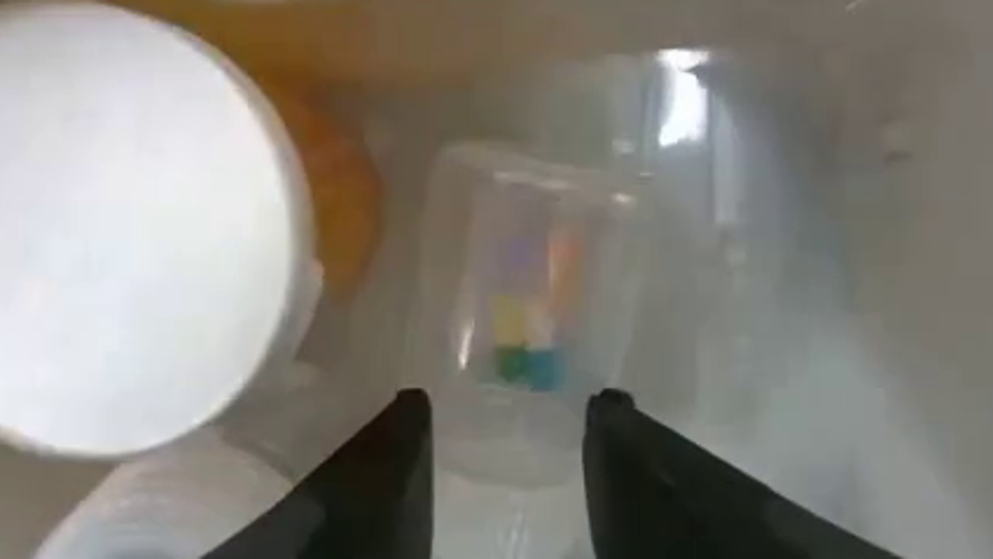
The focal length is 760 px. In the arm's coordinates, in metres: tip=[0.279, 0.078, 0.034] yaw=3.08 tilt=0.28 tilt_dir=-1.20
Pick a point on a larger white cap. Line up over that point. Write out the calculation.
Larger white cap: at (85, 230)
Spot straight below the gripper: (517, 371)
Offset right in the image ≈ -0.043 m
Offset up in the image ≈ 0.028 m
Image right, in the arm's axes = (cos(yaw), sin(yaw)) = (cos(3.08), sin(3.08)) = (-0.998, 0.062)
Image up, in the arm's axes = (-sin(yaw), cos(yaw)) = (-0.062, -0.998)
Move = offset right · image right + offset up · image up = -0.043 · (-0.998, 0.062) + 0.028 · (-0.062, -0.998) = (0.041, -0.031) m
Target = tip + move = (0.279, 0.078) + (0.041, -0.031) = (0.320, 0.047) m
Length of the move = √(0.041² + (-0.031)²) = 0.051 m
Already lined up (within 0.02 m)? 0.051 ≥ 0.02, so no
